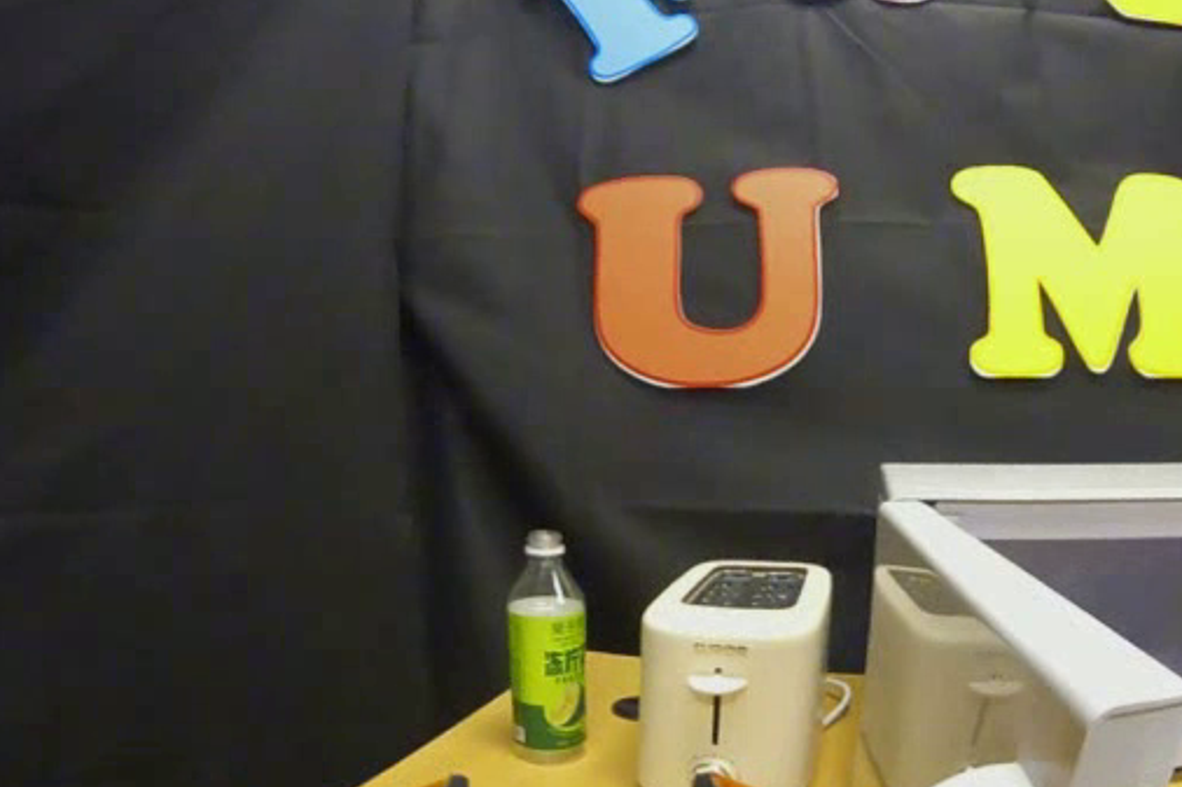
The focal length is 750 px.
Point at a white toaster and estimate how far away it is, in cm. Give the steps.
Position in the image: (741, 615)
Edges: (642, 680), (820, 683)
Size in the image = √((820 - 642)² + (683 - 680)²) = 178 px
Real size ≈ 11.8 cm
Depth = focal length × real size / size in the image = 750 × 11.8 / 178 = 49.7 cm
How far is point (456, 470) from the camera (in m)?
0.983
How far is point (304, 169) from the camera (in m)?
0.811
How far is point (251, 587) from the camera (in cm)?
77.7
